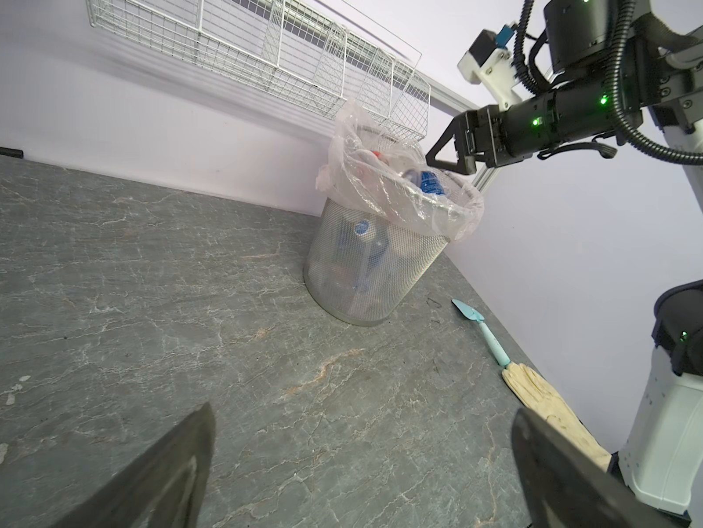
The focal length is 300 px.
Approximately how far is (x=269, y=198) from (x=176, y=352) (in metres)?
0.460

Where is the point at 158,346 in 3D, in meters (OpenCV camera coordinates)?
(-0.254, 0.102, 0.397)

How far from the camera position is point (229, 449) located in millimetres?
350

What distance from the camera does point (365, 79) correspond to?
2.206 feet

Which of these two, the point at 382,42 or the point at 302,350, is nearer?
the point at 302,350

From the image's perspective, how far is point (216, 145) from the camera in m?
0.656

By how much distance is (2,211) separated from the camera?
43.9 centimetres

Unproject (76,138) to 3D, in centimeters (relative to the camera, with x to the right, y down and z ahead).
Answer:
(-51.4, -21.9, 56.0)

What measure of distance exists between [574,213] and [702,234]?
23.6cm

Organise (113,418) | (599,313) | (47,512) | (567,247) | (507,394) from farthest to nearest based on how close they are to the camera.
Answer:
(567,247), (599,313), (507,394), (113,418), (47,512)

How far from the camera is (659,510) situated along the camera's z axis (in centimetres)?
37.2

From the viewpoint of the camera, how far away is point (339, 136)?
0.428m

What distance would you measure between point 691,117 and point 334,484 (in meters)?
0.498

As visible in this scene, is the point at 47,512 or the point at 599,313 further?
the point at 599,313

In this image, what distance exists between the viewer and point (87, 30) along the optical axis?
1.576 feet

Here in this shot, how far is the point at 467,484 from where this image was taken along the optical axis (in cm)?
44.6

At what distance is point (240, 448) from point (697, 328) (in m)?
0.508

